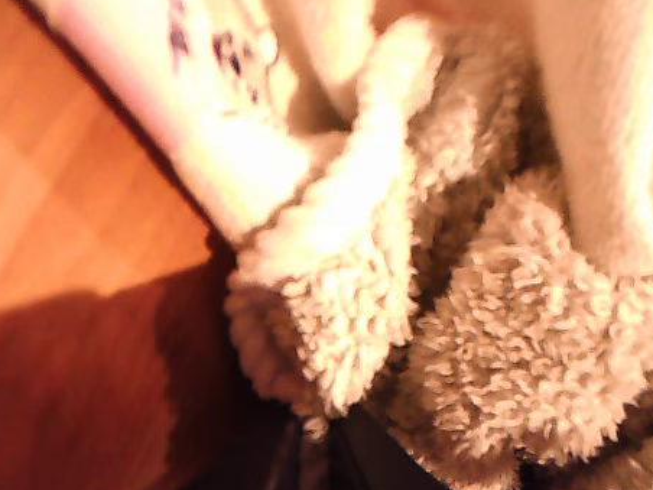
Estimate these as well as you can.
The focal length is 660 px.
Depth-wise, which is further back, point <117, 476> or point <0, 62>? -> point <117, 476>
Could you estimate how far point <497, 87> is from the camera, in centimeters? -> 12.3 cm
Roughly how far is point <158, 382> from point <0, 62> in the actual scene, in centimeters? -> 5.7 cm
